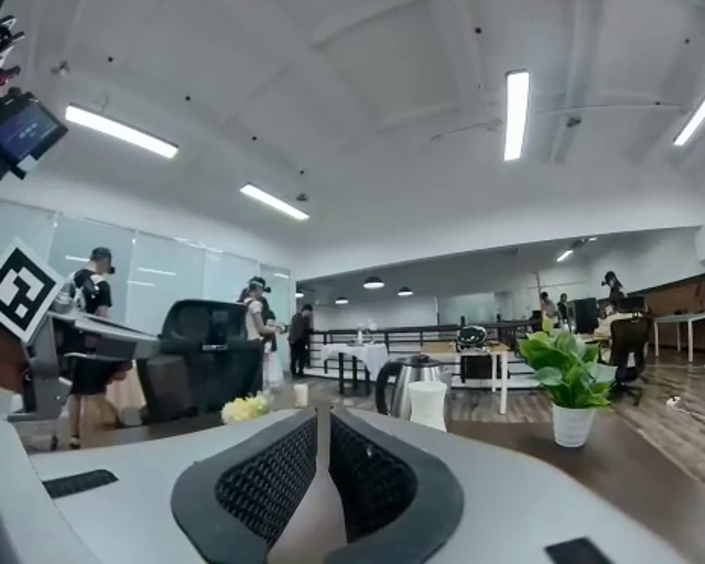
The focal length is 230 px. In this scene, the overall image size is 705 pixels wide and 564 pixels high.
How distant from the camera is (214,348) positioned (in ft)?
2.293

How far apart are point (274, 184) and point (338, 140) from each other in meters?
1.378

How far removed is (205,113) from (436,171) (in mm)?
3528

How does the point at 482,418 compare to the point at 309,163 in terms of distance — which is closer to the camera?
the point at 482,418

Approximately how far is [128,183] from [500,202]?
5.423m

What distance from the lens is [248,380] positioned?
868 millimetres

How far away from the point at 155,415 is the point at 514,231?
4190mm

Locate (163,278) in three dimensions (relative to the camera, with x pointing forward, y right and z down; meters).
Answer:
(2.567, -2.598, -0.083)

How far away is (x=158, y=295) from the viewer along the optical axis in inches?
97.45

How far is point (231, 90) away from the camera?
6.797 ft

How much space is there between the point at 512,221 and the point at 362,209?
8.390 ft

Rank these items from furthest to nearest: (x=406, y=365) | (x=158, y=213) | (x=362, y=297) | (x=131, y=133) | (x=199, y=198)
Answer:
(x=362, y=297) > (x=199, y=198) > (x=158, y=213) > (x=131, y=133) > (x=406, y=365)

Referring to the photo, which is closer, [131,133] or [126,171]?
[131,133]

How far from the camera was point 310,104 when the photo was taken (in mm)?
2481

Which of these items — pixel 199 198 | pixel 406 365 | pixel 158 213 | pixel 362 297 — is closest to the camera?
pixel 406 365

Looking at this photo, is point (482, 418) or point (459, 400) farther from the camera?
point (459, 400)

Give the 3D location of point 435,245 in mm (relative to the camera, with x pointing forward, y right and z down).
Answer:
(3669, 1333, -590)

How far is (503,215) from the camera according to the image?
321.8cm

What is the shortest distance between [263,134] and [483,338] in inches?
149.35

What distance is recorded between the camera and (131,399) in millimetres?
1222

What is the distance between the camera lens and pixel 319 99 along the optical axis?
2437 millimetres

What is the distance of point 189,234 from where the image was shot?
3010 millimetres

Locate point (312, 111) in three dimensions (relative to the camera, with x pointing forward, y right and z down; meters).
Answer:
(2.599, -0.456, -2.203)
